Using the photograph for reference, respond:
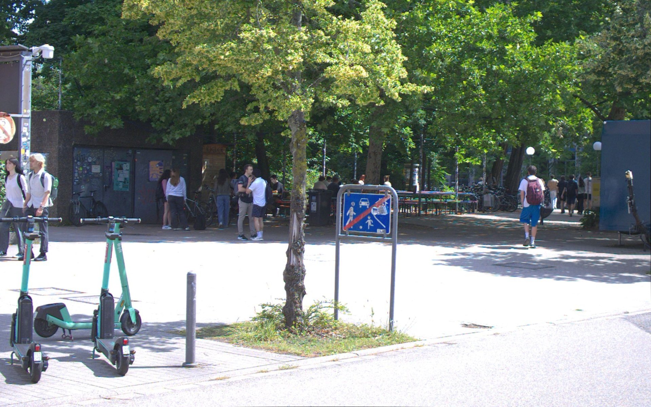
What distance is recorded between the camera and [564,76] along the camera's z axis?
2828 centimetres

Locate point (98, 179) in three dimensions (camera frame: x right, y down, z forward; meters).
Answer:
(-6.43, -0.56, 33.24)

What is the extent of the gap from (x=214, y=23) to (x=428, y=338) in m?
4.01

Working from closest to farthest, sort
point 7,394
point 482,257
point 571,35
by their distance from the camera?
point 7,394
point 482,257
point 571,35

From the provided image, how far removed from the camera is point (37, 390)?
8776mm

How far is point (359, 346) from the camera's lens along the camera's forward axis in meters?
11.6

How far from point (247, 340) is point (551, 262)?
13121mm

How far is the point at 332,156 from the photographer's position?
160 feet

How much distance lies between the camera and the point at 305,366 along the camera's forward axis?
34.2 feet

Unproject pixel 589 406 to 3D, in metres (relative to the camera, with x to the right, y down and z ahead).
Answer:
(2.01, 1.55, 8.76)

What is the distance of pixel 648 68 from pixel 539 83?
184 inches

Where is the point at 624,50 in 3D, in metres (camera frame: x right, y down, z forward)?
(6.06, -2.99, 23.42)

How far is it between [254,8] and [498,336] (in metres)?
4.64

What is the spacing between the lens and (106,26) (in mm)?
33454

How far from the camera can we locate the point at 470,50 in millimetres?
27686

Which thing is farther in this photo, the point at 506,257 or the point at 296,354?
the point at 506,257

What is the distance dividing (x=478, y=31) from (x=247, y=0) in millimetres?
16351

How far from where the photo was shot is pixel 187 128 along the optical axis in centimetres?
3117

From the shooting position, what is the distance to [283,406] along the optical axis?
8.56m

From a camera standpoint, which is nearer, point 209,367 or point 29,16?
point 209,367

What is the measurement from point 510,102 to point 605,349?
1541 centimetres

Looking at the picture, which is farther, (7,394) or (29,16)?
(29,16)

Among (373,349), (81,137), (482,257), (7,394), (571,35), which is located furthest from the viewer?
(81,137)
